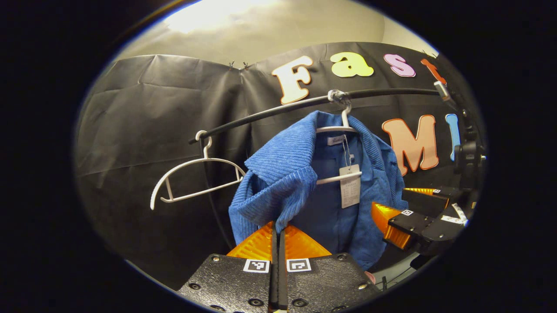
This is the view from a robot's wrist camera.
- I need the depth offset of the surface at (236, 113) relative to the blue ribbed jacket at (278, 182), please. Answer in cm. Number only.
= 65.1
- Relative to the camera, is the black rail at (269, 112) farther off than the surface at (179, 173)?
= No
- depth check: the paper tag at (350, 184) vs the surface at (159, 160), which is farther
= surface at (159, 160)
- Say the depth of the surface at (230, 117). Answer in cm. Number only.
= 72.0
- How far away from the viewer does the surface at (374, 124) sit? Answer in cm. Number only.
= 50.9
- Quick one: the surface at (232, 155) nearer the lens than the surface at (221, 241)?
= No
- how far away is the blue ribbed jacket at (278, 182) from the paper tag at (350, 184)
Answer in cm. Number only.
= 19.7
